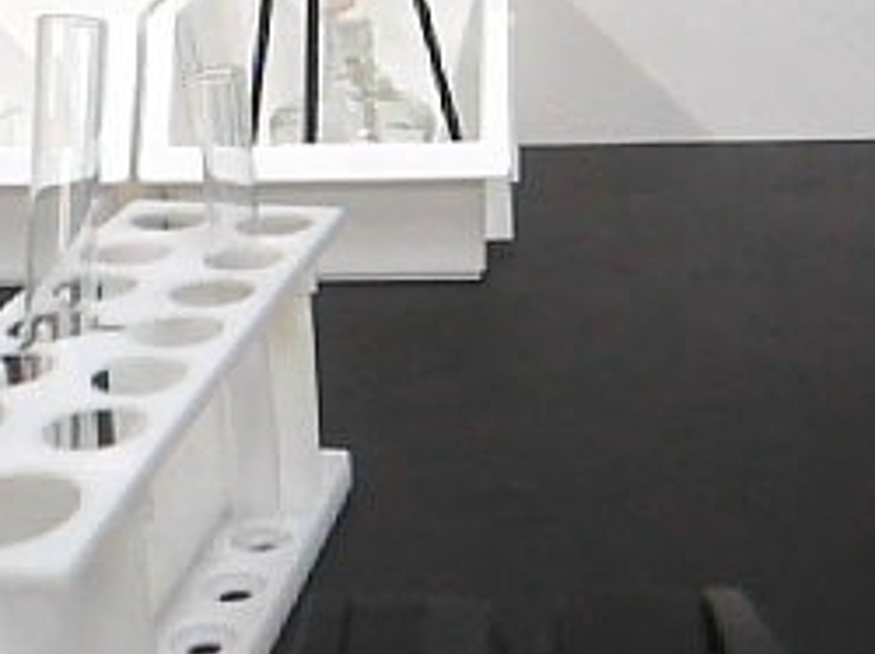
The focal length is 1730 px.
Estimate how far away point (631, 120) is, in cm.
95.0
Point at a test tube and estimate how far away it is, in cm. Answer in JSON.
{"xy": [71, 43], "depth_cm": 43.7}
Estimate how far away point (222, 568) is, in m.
0.498
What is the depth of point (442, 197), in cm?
73.0
